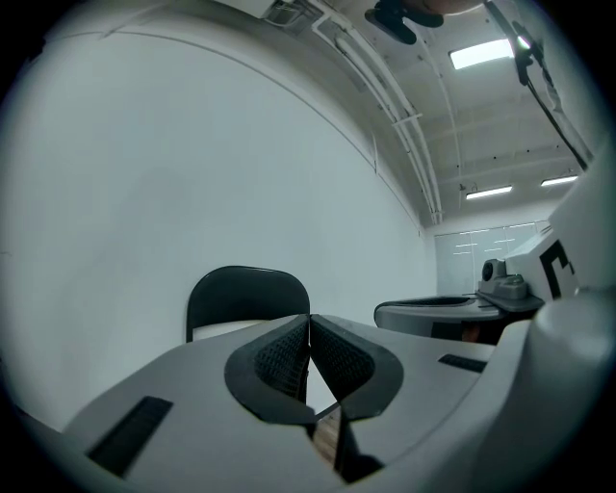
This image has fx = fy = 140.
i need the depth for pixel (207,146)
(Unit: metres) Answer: 0.397 metres
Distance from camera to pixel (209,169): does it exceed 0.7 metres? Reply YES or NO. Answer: NO
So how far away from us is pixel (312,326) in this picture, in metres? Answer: 0.099 metres
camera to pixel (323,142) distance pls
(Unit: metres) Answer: 0.829 metres
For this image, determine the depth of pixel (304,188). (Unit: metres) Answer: 0.675 metres
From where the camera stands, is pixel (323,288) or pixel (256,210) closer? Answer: pixel (256,210)
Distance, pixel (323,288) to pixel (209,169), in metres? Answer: 0.679 metres
